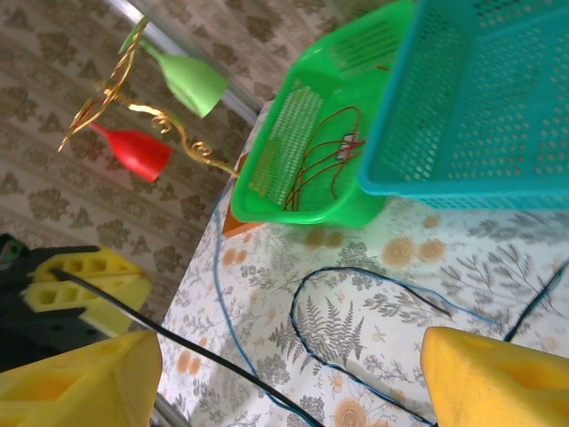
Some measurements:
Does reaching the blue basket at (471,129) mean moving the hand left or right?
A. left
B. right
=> B
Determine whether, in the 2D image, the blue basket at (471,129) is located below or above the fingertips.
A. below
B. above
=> B
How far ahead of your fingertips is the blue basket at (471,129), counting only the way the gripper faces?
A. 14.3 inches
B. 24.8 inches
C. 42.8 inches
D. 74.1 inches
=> A
